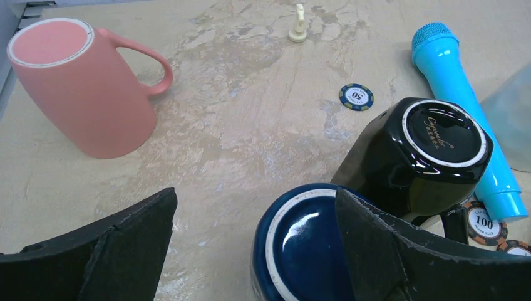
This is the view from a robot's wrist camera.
Operator: If the image is revealed gradually from the bottom up, which of the dark blue mug located at [299, 269] or the pink mug located at [85, 90] appears last?
Robot: the pink mug
Operator: Which is safer from a crop that removes the top part of the photo, the pink mug located at [85, 90] or the dark blue mug located at [299, 269]?
Robot: the dark blue mug
Operator: If the camera swivels sideways, in which direction, right or left, is the pink mug located at [85, 90] lost before it is ever centred?
Robot: right
Operator: If a depth cutoff kept only the closer of the dark blue mug located at [299, 269] and the pink mug located at [85, 90], would the dark blue mug located at [299, 269] be cut out?
Robot: no
Operator: If this photo were rotated 180 degrees, which side would the pink mug located at [85, 90] be on, right or left?
Robot: right
